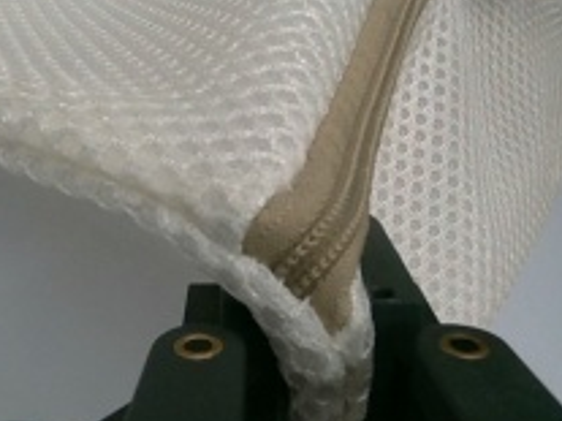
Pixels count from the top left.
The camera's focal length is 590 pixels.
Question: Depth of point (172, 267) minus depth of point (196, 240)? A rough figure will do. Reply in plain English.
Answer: 65 mm farther.

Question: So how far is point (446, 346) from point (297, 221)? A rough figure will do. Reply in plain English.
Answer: About 23 mm, straight-line.

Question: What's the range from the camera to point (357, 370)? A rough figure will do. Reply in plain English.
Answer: Its depth is about 76 mm.

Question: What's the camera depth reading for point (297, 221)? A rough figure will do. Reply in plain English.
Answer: 75 mm or so.

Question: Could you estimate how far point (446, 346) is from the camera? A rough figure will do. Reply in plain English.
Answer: Roughly 69 mm.

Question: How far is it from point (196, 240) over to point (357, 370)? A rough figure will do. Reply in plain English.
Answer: About 26 mm.

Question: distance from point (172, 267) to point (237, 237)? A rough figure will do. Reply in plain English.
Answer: 70 mm

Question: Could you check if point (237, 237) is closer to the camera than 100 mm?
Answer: yes

